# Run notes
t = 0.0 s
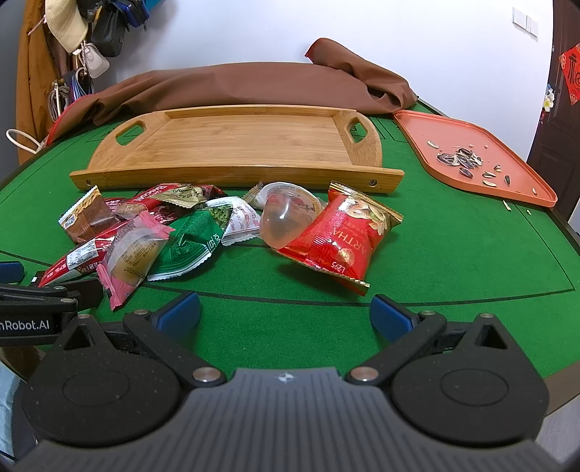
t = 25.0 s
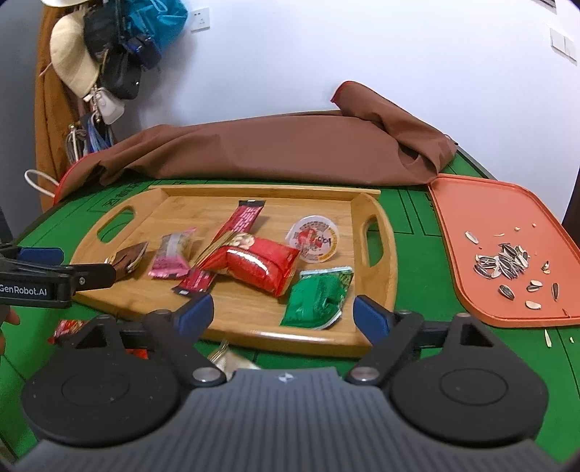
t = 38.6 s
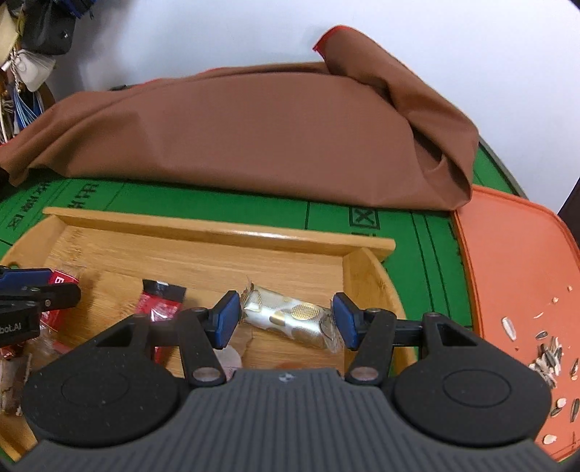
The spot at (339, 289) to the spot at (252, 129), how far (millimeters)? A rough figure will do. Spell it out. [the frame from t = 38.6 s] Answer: One hundred ninety-eight millimetres
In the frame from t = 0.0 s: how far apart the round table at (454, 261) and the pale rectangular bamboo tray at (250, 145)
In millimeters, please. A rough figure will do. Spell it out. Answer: Two hundred sixty-two millimetres
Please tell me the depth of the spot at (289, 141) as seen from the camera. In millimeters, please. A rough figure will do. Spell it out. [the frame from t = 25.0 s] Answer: Four hundred eighty-nine millimetres
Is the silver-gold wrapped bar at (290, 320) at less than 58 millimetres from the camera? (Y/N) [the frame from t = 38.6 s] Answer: N
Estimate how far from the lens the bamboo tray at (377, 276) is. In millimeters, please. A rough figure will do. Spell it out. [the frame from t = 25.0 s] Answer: Two hundred twenty-three millimetres
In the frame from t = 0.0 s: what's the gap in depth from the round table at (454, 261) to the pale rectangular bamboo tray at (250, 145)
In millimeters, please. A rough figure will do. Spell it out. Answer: One hundred thirty-six millimetres
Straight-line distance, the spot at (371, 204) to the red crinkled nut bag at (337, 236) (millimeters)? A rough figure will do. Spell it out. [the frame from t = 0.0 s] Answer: Forty-five millimetres
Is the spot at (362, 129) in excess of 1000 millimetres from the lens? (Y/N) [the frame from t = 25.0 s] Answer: N
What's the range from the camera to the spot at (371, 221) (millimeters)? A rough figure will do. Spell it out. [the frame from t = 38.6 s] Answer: Two hundred seventy millimetres
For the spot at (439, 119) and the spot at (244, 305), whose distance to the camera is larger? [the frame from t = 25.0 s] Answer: The spot at (439, 119)
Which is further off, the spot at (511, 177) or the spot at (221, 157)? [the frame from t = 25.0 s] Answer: The spot at (511, 177)
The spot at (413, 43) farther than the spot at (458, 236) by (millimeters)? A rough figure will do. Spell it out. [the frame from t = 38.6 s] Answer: Two hundred eighty-two millimetres
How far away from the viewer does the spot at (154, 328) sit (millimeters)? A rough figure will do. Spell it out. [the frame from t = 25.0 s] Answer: Seventy-eight millimetres
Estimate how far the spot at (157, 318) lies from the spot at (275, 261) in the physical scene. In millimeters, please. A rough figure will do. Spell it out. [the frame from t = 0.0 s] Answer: One hundred eight millimetres
